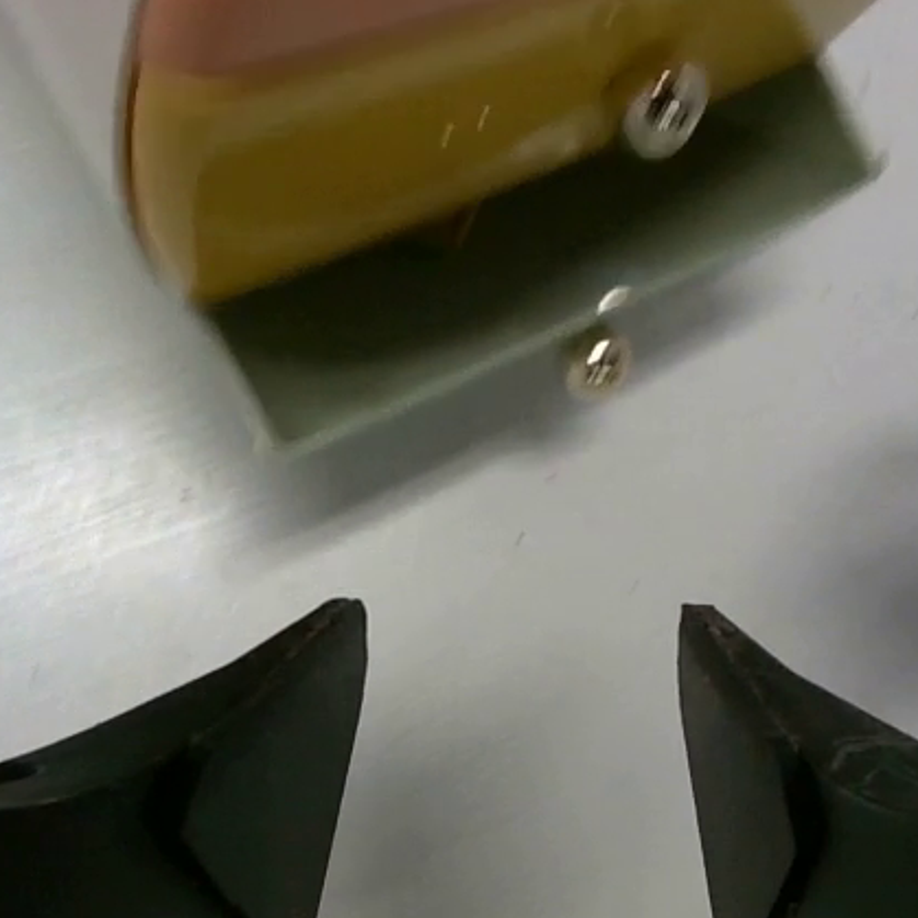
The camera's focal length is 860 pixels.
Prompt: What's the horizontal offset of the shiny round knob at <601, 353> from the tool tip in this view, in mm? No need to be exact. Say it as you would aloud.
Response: twenty-one millimetres to the right

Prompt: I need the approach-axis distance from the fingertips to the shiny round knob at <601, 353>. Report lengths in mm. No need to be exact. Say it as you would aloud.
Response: one hundred twenty-eight millimetres

